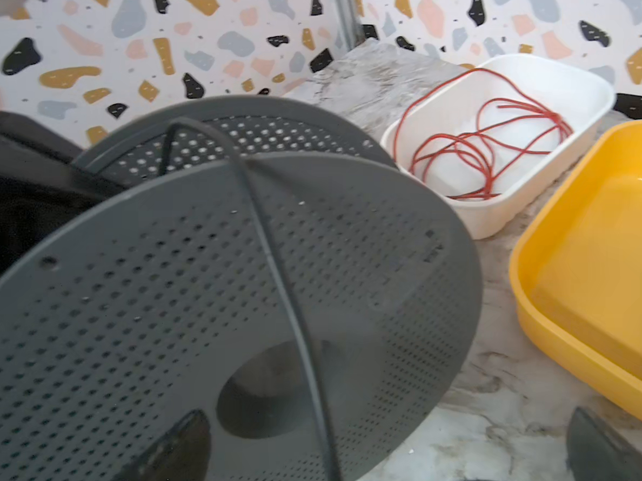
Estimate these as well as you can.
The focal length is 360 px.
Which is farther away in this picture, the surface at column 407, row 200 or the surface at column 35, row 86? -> The surface at column 35, row 86 is the farther one.
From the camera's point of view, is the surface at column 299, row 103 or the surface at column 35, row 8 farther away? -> That would be the surface at column 35, row 8.
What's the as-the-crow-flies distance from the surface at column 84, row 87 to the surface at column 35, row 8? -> The distance is about 9.3 centimetres.
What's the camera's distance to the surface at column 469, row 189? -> Around 39.0 centimetres.
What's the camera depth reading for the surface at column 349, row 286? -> The depth is 14.0 centimetres.
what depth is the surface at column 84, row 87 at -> Depth: 56.7 centimetres.
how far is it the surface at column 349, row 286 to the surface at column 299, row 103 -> Somewhere around 8.1 centimetres.
